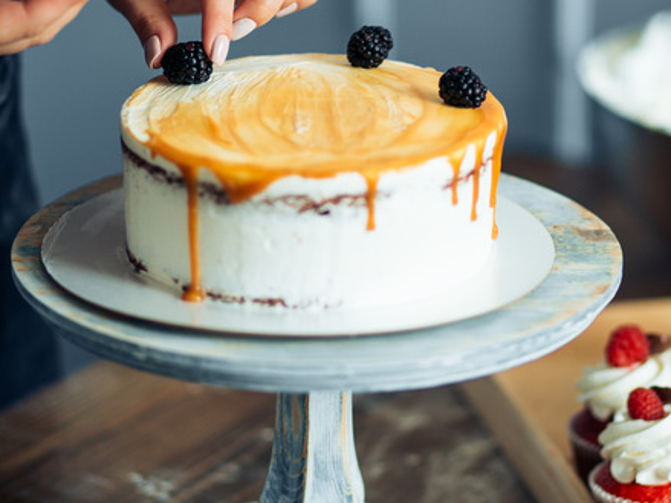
<question>Tell me how far into the scene the white plate sits, measured from the camera.</question>
<answer>Roughly 82.7 centimeters.</answer>
<question>Estimate which is larger: the white frosted cake at (307, 182) or the white plate.</question>
<answer>The bigger one is the white plate.</answer>
<question>Distance of the white plate at (147, 300) relative to the white frosting swirl at (659, 445)?</question>
<answer>It's about 29.1 centimeters.</answer>
